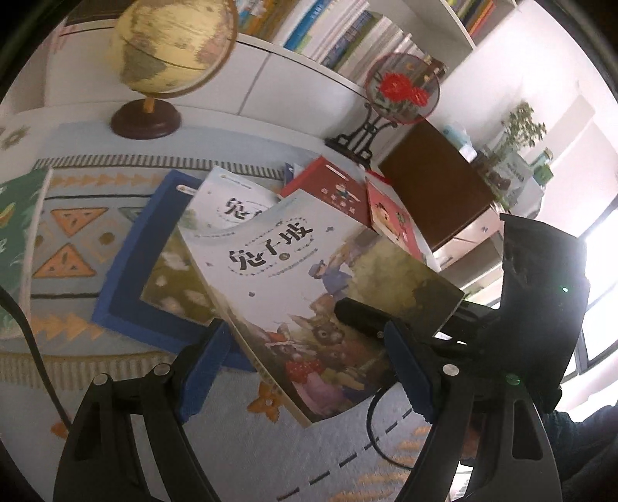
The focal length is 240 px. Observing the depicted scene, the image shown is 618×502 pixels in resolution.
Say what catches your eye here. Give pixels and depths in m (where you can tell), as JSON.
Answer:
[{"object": "rabbit book", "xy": [294, 294], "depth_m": 0.186}, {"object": "patterned mat", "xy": [70, 239]}, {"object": "blue book", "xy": [131, 278], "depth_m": 0.181}]

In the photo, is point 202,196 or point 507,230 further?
point 202,196

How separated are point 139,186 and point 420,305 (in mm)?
334

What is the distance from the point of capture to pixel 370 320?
0.494 feet

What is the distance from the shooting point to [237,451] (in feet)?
0.494

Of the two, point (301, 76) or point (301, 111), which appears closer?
point (301, 76)

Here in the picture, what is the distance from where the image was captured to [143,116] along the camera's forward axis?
0.916 ft

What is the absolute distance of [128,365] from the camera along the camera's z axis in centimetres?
14.5

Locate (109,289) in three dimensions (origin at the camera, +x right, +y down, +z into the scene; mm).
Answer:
(-183, 30, 163)

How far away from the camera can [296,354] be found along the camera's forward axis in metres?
0.144

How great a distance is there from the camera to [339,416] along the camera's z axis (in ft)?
0.717

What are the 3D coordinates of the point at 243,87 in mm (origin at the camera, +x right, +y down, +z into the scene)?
(-138, -375, 414)

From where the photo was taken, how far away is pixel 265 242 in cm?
23.1

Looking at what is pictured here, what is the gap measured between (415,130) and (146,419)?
2.819 ft

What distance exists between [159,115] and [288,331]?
41.0cm

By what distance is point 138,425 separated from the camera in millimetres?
120

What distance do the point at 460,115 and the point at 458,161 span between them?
0.321 m

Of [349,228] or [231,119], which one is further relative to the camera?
[231,119]
